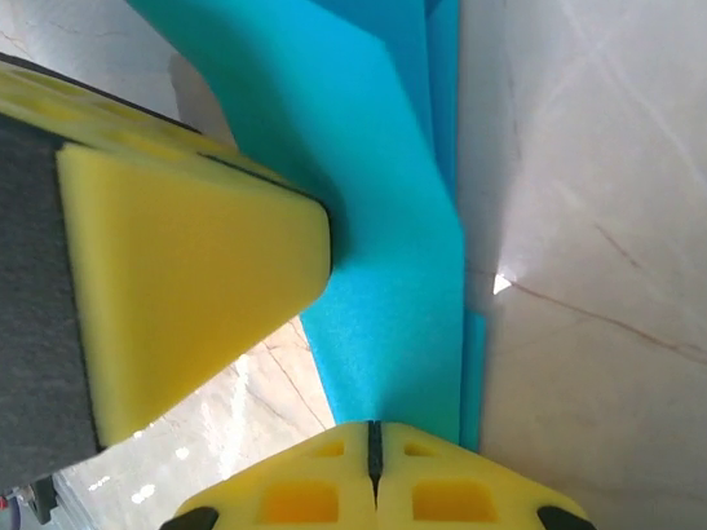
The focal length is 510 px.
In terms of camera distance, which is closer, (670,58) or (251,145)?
(670,58)

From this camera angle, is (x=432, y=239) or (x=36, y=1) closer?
(x=432, y=239)

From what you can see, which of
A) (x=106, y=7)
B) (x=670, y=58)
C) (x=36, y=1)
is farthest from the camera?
(x=36, y=1)

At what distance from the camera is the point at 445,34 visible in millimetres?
63

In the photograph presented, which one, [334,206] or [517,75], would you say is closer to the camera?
[517,75]

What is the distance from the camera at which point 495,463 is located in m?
0.079

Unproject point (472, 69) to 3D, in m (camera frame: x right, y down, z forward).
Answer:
(0.015, -0.025, 0.063)

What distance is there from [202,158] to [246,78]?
1.8 centimetres

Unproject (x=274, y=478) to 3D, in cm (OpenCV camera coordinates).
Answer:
(-1.1, 3.0, 7.1)

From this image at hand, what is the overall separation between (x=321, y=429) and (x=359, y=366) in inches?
1.05

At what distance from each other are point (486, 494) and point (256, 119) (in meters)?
0.067

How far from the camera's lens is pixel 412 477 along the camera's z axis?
0.230ft

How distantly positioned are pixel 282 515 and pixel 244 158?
5.8 centimetres

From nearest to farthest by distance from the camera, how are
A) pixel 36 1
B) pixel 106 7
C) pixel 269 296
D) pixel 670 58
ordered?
pixel 670 58, pixel 269 296, pixel 106 7, pixel 36 1

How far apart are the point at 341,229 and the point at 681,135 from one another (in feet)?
0.158

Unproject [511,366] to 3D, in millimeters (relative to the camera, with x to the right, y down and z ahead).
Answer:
(23, 14, 72)

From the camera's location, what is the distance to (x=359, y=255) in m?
0.082

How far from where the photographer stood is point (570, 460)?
7.0 cm

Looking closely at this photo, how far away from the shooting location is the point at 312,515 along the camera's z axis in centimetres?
7.2

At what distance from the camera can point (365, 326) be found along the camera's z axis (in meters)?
0.086

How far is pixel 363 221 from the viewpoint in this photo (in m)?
0.079

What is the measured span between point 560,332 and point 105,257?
5.5cm

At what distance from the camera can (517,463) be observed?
0.076m
